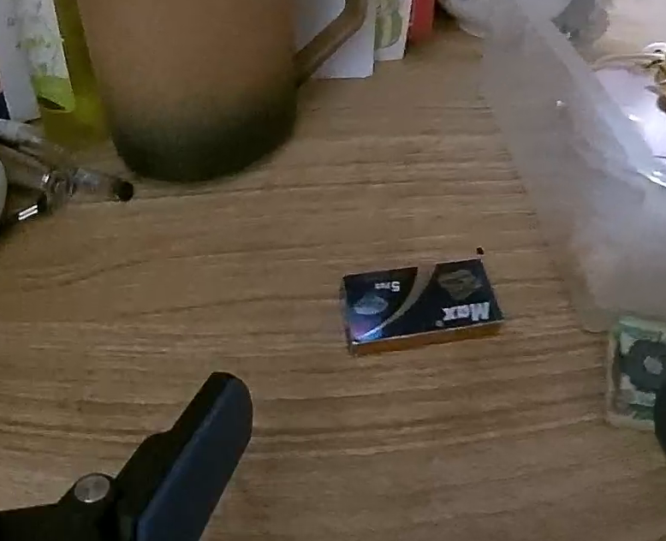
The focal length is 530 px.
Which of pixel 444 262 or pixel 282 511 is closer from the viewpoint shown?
pixel 282 511

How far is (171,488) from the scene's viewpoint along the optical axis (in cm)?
8.1

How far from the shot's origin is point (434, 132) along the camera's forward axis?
23.1 cm

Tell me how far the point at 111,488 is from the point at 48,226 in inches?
6.25

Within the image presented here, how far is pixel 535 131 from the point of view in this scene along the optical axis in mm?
177

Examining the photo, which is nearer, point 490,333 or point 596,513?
point 596,513

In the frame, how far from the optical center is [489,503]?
12.6 cm

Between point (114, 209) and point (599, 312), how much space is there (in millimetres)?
188

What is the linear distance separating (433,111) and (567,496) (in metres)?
0.184

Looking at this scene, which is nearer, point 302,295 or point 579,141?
point 579,141

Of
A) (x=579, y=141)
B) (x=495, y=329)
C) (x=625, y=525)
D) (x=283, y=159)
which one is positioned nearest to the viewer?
(x=625, y=525)

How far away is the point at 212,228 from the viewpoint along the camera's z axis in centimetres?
19.7

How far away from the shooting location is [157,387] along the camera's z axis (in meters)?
0.155

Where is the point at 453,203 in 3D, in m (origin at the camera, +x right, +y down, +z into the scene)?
(0.047, -0.026, 0.201)

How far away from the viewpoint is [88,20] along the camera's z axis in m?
0.162

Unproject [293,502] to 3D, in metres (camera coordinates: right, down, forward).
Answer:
(-0.013, 0.062, 0.131)

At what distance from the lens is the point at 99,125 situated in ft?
0.758

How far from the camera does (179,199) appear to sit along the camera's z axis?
0.208 meters

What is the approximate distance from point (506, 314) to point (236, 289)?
91 millimetres

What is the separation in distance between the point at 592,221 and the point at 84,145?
0.225 meters

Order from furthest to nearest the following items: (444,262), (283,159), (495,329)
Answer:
1. (283,159)
2. (444,262)
3. (495,329)

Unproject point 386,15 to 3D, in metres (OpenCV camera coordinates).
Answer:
(0.023, -0.131, 0.249)

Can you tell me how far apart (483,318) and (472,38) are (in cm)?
21.1
